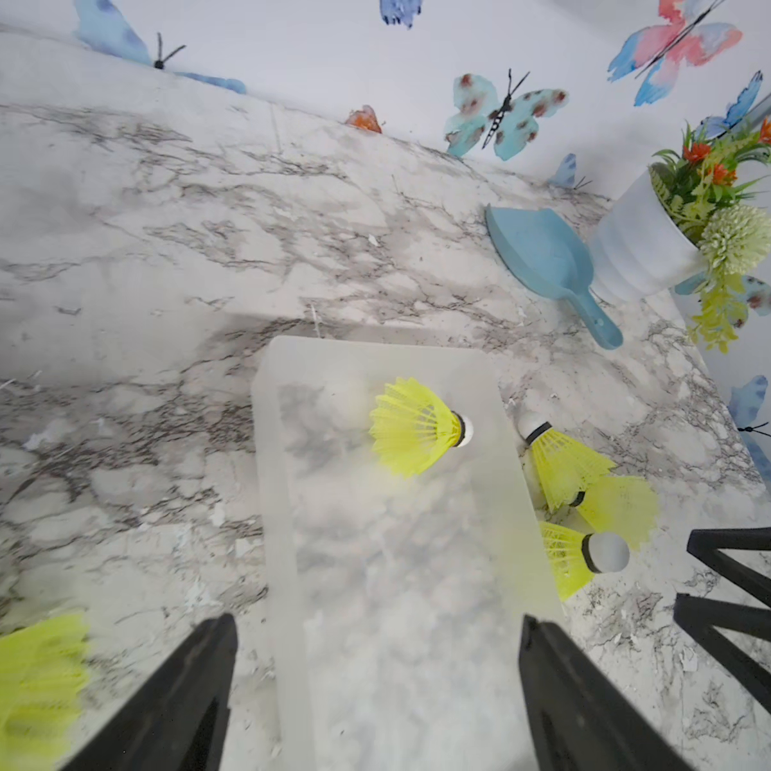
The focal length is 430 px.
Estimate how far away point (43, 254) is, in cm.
26.7
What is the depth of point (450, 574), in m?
0.310
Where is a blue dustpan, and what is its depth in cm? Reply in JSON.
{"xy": [542, 250], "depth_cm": 52.0}
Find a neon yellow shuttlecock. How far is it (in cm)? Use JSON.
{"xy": [417, 429], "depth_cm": 29.4}
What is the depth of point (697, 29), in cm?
46.2
